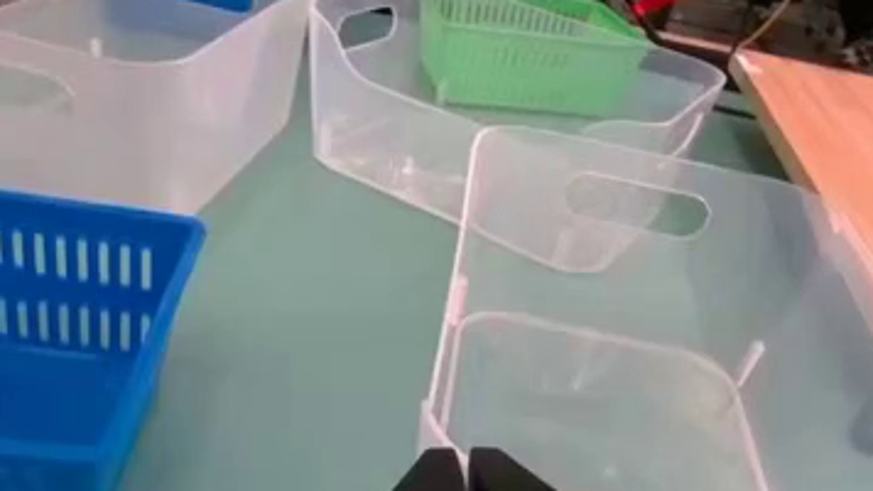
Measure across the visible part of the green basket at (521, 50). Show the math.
Real span ≈ 14.5 cm
Edge pixels: (421, 39), (637, 65)
Apparent span = √((637 − 421)² + (65 − 39)²) = 218 px
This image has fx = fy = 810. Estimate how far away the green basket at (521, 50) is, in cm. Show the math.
Depth = focal length × real span ÷ apparent span = 810 × 14.5 ÷ 218 = 53.9 cm
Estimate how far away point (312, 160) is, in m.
0.478
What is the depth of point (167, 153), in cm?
33.6
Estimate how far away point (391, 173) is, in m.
0.448
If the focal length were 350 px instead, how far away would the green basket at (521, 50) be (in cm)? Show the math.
Depth = focal length × real span ÷ apparent span = 350 × 14.5 ÷ 218 = 23.3 cm
